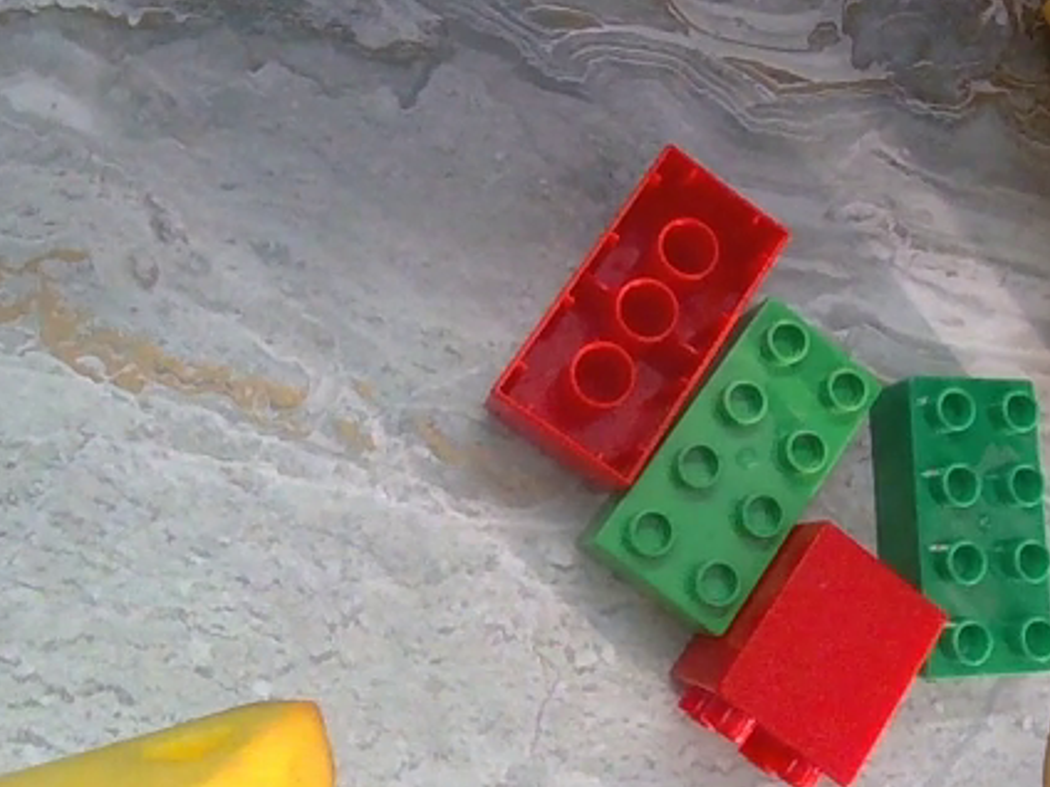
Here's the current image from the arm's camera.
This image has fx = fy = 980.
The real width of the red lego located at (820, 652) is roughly 34 millimetres.
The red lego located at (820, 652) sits 180 millimetres from the camera.
